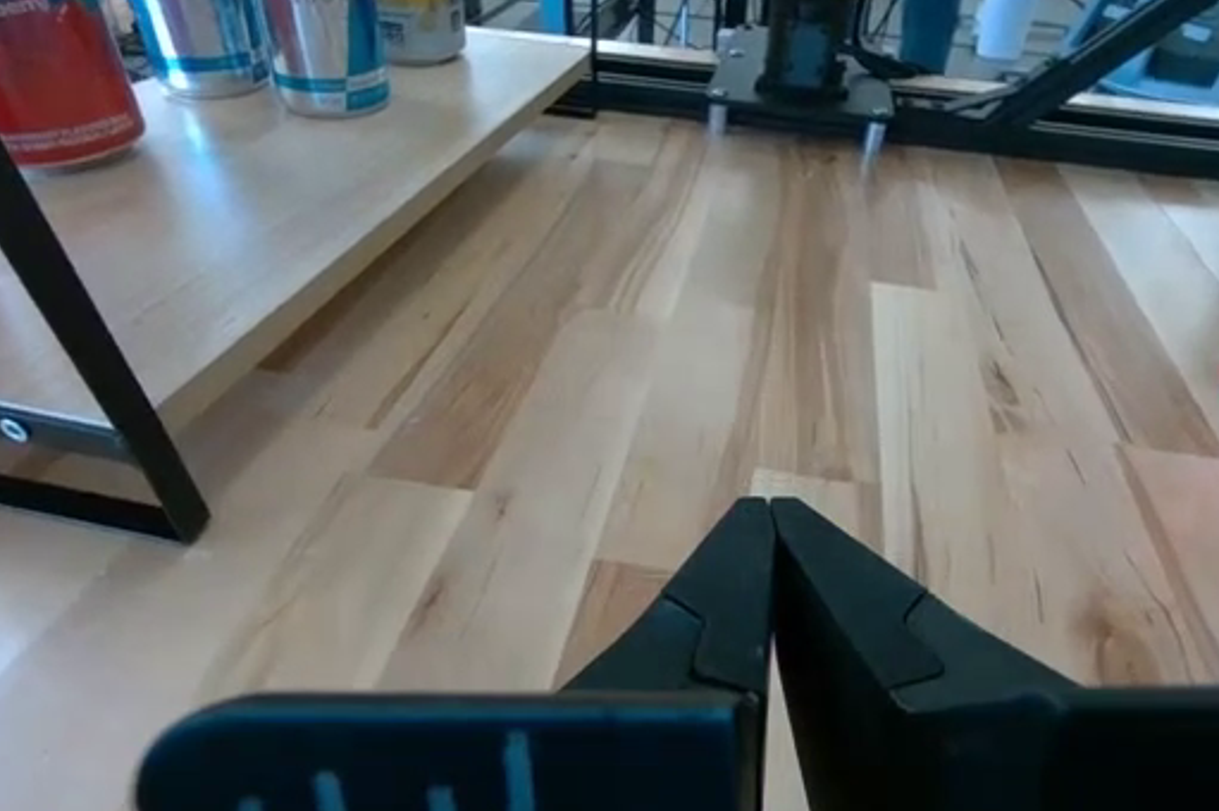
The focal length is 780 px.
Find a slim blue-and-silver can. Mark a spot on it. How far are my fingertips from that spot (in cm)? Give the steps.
Where the fingertips would meet: pixel (773, 536), depth ≈ 11.0 cm
Slim blue-and-silver can: pixel (318, 1), depth ≈ 34.9 cm
Forward = object depth - fingertip depth = 34.9 - 11.0 = 23.9 cm
Right of the fingertips ≈ -18.5 cm
Down from the fingertips ≈ -20.1 cm
Distance = √(forward² + right² + down²) = √(23.9² + (-18.5)² + (-20.1)²) = 36.3 cm
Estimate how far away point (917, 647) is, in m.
0.064
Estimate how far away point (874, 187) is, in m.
0.477
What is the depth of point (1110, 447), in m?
0.292
